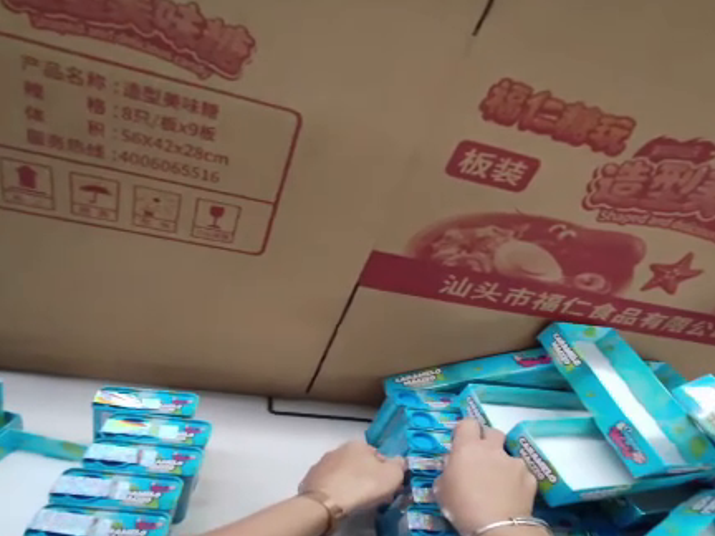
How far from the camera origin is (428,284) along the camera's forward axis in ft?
1.691

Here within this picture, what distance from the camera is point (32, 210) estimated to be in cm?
44.0

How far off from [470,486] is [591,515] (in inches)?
6.54

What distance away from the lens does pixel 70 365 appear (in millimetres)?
535

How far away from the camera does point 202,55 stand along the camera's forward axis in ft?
1.253

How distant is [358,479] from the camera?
0.363 m

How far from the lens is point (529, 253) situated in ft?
1.638

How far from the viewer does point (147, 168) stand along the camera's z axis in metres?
0.424

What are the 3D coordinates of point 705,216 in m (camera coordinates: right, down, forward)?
(0.329, -0.063, 0.493)

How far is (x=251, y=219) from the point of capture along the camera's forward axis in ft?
1.493

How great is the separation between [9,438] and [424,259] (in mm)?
428

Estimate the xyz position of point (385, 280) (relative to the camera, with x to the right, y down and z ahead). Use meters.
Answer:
(0.028, 0.018, 0.508)

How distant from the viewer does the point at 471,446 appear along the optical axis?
39.7cm

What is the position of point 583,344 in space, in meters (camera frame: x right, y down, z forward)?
(0.264, 0.118, 0.582)
